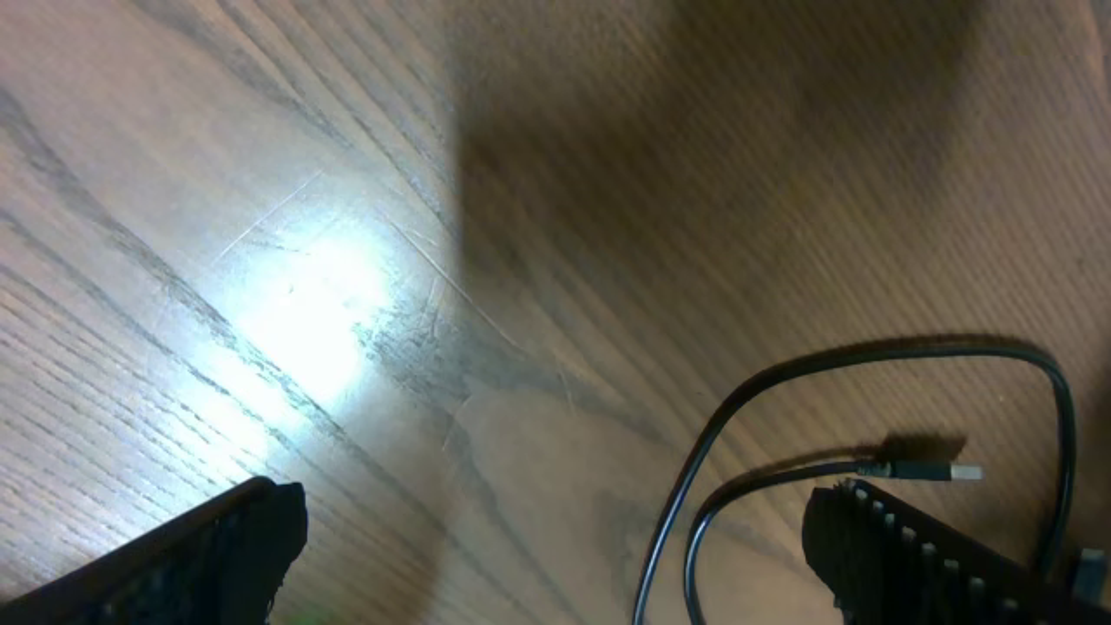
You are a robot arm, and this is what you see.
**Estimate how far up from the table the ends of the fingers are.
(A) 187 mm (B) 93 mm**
(B) 93 mm

